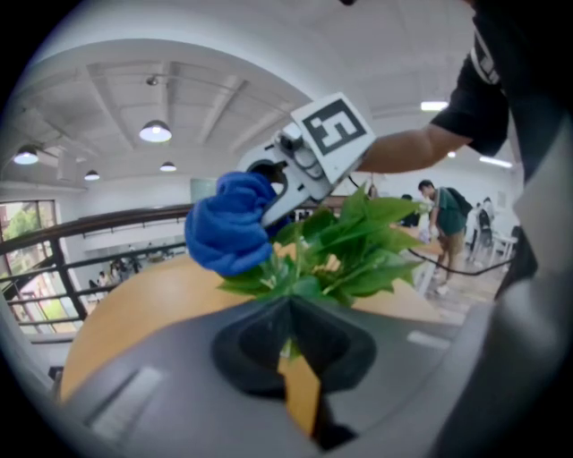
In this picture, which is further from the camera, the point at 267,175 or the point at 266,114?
the point at 266,114

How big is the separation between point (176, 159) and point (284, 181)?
6632 mm

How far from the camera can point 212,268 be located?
0.12 metres

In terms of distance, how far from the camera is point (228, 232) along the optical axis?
11.8cm

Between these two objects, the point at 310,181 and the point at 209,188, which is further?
the point at 209,188

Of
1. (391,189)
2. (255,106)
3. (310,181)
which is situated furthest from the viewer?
(391,189)

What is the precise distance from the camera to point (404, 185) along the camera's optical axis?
4131mm

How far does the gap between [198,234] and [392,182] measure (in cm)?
642.4

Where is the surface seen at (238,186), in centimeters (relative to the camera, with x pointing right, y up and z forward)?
(-5.6, 4.9, 14.5)

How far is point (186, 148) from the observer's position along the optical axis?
4.30 metres

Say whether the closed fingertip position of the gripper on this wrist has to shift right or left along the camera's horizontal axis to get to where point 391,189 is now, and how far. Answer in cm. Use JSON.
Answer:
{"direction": "right", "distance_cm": 421.0}

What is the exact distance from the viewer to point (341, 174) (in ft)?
0.40

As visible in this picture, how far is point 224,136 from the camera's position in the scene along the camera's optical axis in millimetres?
4393

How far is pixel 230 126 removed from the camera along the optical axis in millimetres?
3782

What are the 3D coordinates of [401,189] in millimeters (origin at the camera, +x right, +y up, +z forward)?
(4462, 1567, 4239)

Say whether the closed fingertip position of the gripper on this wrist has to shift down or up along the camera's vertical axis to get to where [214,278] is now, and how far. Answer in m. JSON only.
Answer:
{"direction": "down", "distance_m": 0.126}

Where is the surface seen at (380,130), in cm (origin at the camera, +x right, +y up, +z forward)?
(288.2, 307.0, 310.3)

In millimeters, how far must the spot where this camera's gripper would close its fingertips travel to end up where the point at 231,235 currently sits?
77

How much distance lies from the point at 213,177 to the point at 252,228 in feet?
22.63

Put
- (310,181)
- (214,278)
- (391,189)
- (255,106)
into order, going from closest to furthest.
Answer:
(310,181) → (214,278) → (255,106) → (391,189)

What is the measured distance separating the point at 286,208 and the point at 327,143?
88 mm

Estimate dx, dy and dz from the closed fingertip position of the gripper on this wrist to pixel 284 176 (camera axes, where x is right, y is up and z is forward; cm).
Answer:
(-1.3, 12.2, 5.8)

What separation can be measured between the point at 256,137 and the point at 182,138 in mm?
2910

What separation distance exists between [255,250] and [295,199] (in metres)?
0.08

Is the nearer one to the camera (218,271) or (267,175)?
(218,271)

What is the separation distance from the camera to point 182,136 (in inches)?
142.58

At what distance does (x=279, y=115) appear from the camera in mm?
3263
